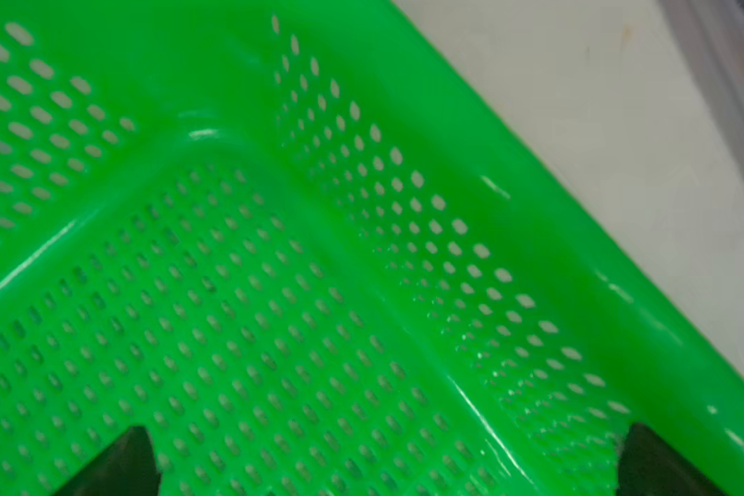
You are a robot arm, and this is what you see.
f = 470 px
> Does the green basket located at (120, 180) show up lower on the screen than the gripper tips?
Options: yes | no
no
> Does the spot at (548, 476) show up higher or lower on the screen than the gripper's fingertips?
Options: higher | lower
lower
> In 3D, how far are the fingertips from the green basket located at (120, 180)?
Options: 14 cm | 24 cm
14 cm
